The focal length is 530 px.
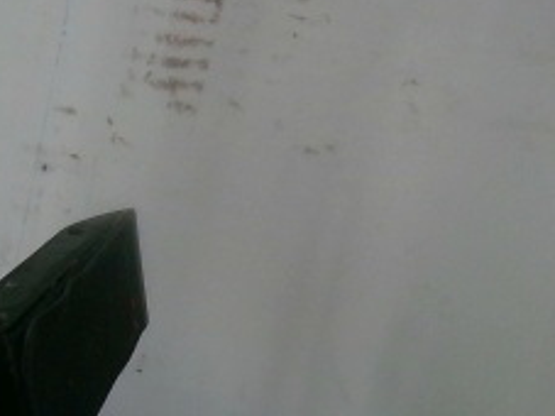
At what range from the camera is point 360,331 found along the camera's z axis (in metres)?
0.270

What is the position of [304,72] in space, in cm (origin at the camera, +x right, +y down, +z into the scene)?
(1.4, -6.8, 26.6)

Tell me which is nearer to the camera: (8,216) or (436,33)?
(436,33)

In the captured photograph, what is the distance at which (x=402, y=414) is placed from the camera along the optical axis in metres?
0.270

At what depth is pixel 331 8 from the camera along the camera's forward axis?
0.862 ft

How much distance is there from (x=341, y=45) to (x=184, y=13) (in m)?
0.081

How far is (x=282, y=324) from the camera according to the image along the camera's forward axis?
0.897 ft

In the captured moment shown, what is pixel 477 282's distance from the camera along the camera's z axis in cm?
26.3

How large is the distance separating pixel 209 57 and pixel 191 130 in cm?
3.8

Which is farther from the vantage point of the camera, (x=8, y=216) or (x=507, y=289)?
(x=8, y=216)

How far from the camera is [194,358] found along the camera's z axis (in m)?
0.279

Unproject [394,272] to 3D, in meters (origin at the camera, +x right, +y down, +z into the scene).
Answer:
(0.060, 0.033, 0.267)

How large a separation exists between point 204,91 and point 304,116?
5.2cm

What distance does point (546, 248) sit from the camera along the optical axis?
0.259m

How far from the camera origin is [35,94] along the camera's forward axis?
0.279m

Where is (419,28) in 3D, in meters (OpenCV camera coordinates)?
(0.071, -0.090, 0.259)

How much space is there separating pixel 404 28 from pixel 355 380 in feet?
0.591

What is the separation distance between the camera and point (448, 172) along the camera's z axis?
10.30 inches

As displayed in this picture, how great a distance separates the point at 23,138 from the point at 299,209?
0.483 feet

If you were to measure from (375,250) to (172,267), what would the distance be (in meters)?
0.104
